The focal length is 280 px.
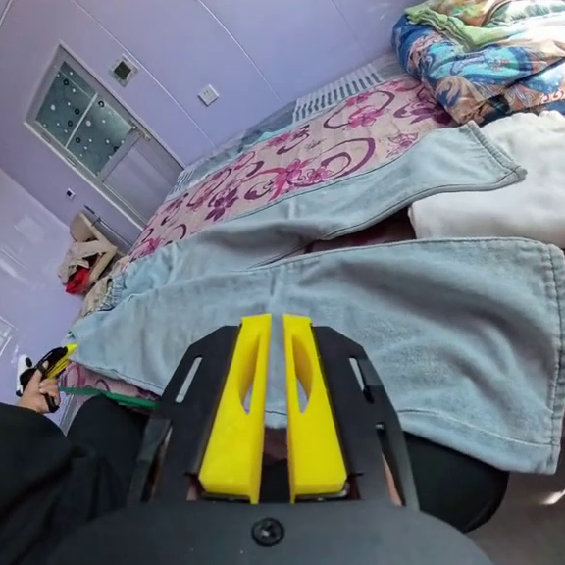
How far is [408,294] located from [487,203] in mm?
129

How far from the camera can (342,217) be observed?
1.267 feet

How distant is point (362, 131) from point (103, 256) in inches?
92.81

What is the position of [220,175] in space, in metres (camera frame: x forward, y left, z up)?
(1.065, 0.245, 0.435)

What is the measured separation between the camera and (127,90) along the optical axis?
1369 mm

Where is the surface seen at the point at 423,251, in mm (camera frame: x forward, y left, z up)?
(266, -144, 35)

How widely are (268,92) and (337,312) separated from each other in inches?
58.76

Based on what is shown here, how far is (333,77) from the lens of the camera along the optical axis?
122.5 centimetres

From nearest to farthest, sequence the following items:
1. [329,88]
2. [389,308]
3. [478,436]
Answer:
[478,436]
[389,308]
[329,88]

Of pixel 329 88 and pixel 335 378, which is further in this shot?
pixel 329 88

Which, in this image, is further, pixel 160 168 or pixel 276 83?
pixel 160 168

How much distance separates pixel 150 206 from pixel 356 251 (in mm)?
2193

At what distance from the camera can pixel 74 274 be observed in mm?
2080

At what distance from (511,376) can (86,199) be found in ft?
9.178

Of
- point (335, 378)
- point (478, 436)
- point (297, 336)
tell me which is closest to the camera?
point (335, 378)

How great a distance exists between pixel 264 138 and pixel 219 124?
0.628m

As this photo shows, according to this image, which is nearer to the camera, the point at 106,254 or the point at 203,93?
the point at 203,93

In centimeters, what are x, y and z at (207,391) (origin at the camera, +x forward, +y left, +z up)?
(7.8, 2.3, -3.3)

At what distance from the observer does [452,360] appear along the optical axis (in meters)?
0.206

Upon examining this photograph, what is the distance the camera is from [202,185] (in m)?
1.125

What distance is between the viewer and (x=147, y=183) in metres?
1.922

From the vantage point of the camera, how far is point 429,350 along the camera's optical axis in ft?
0.737

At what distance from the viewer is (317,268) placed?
0.356 metres
